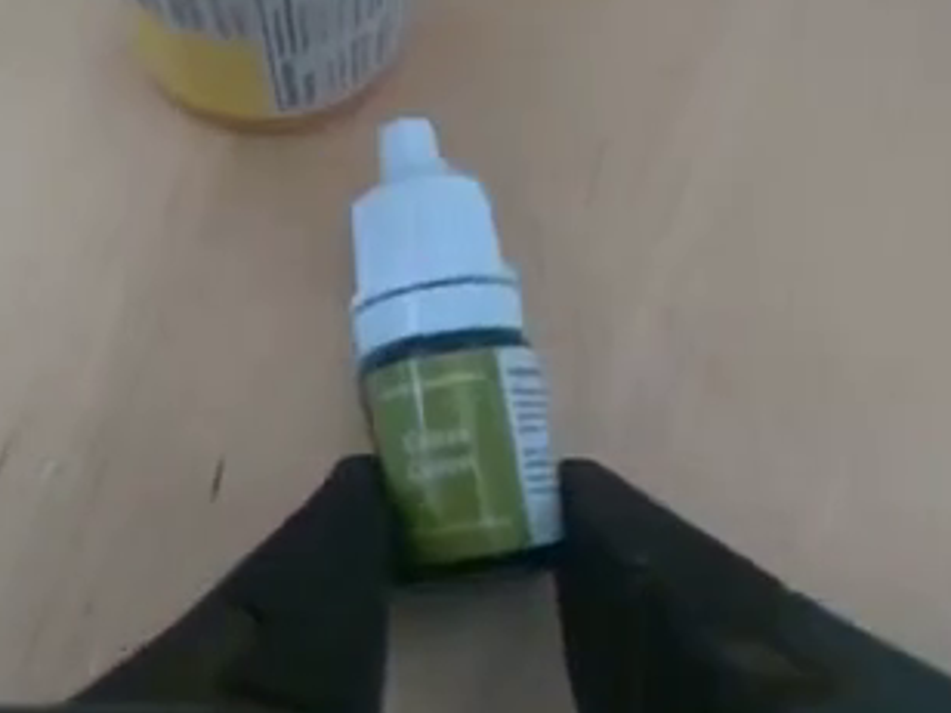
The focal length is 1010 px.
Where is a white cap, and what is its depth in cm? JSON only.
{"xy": [439, 285], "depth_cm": 10.0}
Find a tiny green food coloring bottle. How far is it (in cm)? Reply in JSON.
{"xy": [452, 381], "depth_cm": 9.7}
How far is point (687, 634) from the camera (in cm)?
7.0
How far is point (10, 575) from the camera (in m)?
0.107
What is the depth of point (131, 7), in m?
0.103
